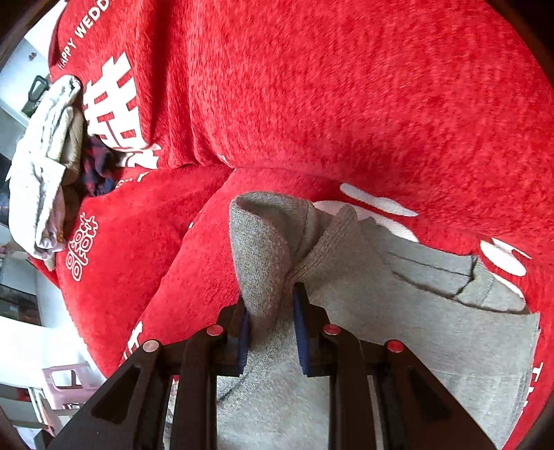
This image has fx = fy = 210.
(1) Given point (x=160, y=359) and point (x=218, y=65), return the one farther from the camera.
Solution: point (x=218, y=65)
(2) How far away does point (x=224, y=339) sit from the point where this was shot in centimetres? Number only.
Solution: 7.6
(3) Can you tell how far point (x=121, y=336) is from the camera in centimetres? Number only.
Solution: 26.7
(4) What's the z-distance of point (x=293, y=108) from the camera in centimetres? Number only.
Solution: 15.0
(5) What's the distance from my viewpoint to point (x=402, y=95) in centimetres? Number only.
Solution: 9.3
